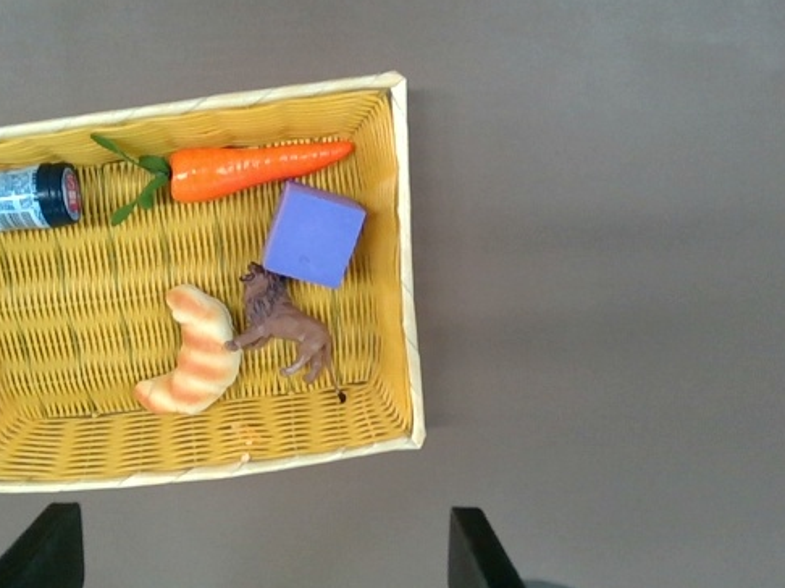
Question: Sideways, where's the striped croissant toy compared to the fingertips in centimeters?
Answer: Left: 7.3 cm

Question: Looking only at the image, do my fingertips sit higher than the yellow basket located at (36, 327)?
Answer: No

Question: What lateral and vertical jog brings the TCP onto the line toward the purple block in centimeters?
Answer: Right: 1.5 cm, up: 7.1 cm

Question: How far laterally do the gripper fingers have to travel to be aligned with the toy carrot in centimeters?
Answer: Left: 7.0 cm

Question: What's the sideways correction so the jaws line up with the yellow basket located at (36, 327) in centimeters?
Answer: Left: 22.3 cm

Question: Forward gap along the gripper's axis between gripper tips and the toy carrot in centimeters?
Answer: Roughly 31.7 cm

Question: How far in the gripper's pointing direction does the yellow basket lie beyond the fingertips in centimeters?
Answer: Roughly 37.1 cm

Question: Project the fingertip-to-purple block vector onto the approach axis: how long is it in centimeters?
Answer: Roughly 30.2 cm

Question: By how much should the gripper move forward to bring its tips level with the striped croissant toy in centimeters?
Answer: Roughly 34.7 cm

